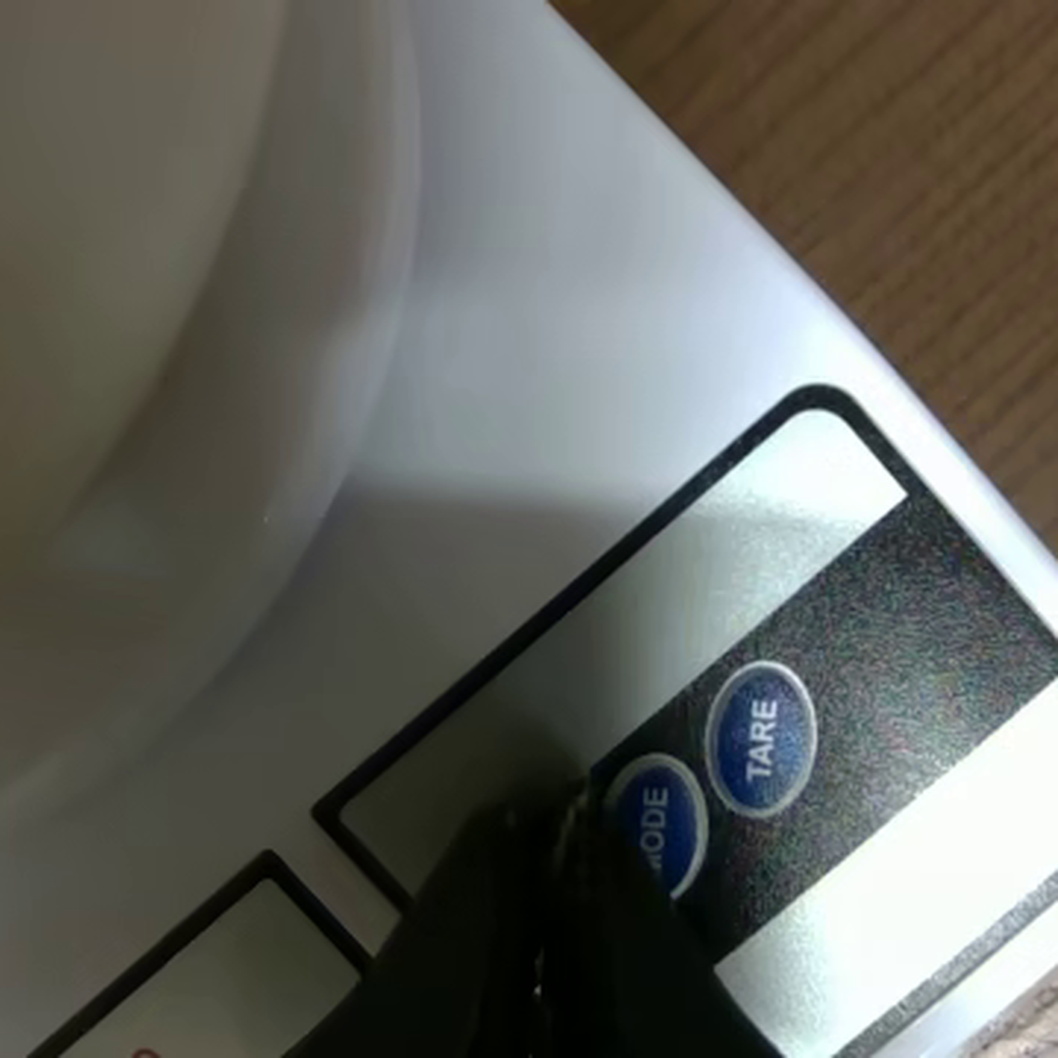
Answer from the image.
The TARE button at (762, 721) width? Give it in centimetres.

Probably around 1.1 centimetres.

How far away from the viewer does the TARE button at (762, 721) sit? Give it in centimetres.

About 9.4 centimetres from the camera.

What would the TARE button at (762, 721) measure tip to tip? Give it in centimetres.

I'd say 1.5 centimetres.

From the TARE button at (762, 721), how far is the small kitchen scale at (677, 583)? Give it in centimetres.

Straight line: 1.6 centimetres.

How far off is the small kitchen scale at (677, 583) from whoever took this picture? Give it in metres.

Looks like 0.094 metres.

